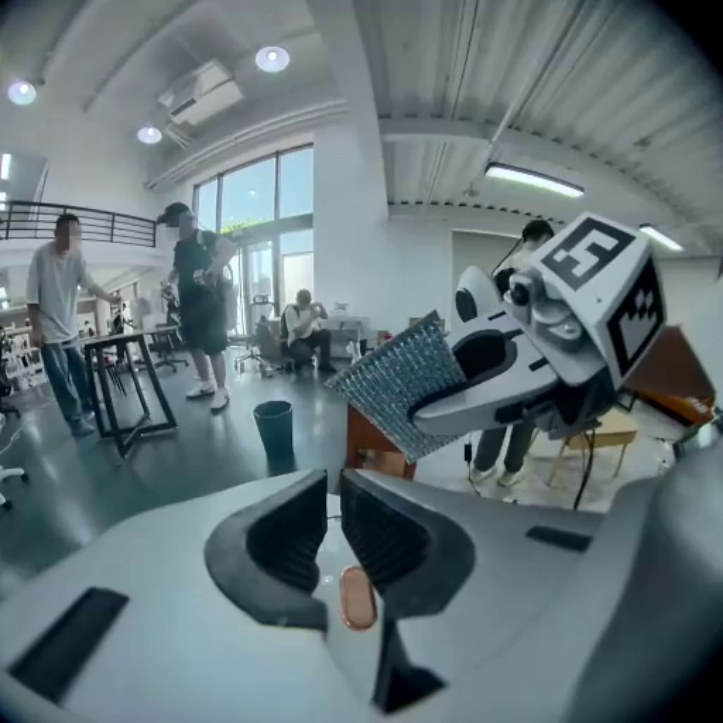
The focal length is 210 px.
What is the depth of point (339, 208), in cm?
353.7
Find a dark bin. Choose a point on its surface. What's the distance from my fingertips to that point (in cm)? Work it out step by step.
Where the fingertips would meet: at (345, 458), depth ≈ 11.0 cm
Dark bin: at (273, 429), depth ≈ 116.5 cm
Forward = object depth - fingertip depth = 116.5 - 11.0 = 105.5 cm
Right of the fingertips ≈ -34.1 cm
Down from the fingertips ≈ 34.6 cm
Straight-line distance = √(forward² + right² + down²) = √(105.5² + (-34.1)² + 34.6²) = 116.1 cm
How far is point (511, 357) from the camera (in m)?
0.113
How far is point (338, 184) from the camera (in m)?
3.405
